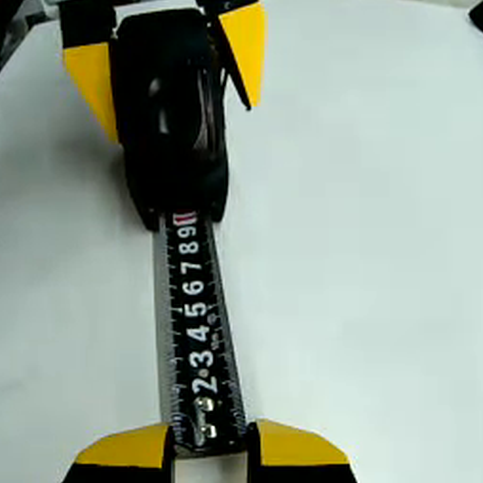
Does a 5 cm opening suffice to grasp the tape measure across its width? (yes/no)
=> Yes
